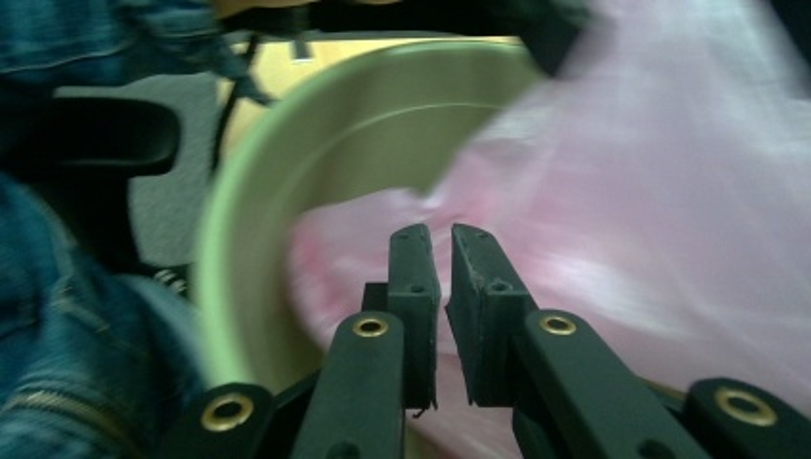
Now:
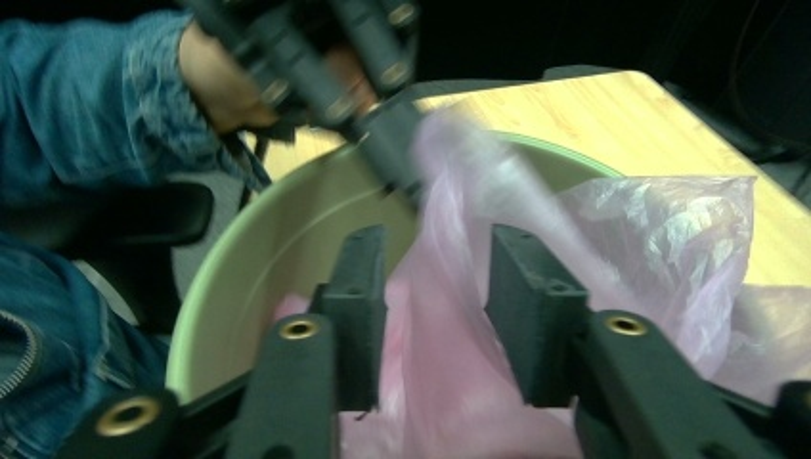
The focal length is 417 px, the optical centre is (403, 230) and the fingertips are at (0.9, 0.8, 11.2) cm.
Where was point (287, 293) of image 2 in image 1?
[316, 205]
